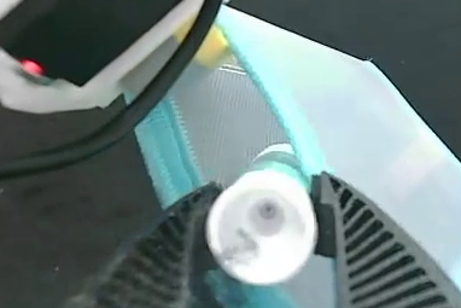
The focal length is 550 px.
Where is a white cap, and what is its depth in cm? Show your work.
Location: (262, 231)
Edge pixels: (228, 271), (300, 184)
Size in pixels = √((300 − 228)² + (271 − 184)²) = 113 px
Real size ≈ 2.3 cm
Depth = focal length × real size ÷ size in pixels = 550 × 2.3 ÷ 113 = 11.2 cm
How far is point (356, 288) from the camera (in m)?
0.093
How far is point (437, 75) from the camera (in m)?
0.348
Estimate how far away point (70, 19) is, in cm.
12.1
